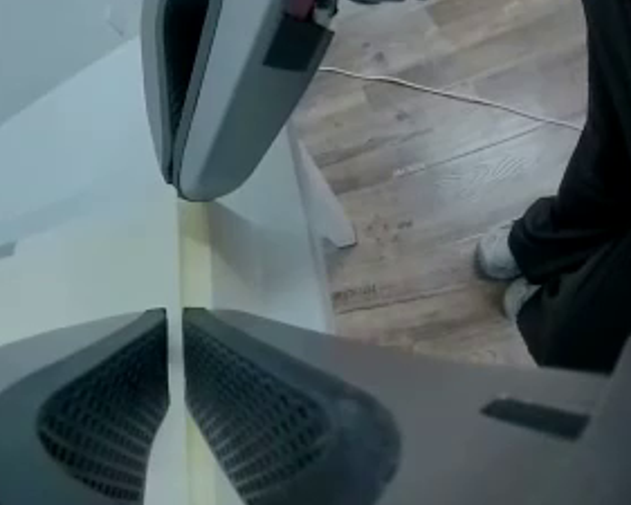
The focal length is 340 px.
what depth is the surface at (421, 117) at
Roughly is fine.
approximately 94 centimetres
The surface at (117, 135) — depth? Roughly is fine.
approximately 24 centimetres
Please estimate how far the surface at (421, 117) lies from the surface at (468, 104). Roughly is fine.
approximately 13 centimetres
How much depth separates the surface at (70, 189) from the surface at (468, 104)? Roughly is fine.
approximately 67 centimetres
Quick one: the surface at (311, 239) or the surface at (459, 205), which is farther out from the camera?
the surface at (459, 205)
For this image, determine the depth of the surface at (403, 180). Roughly is fine.
approximately 93 centimetres
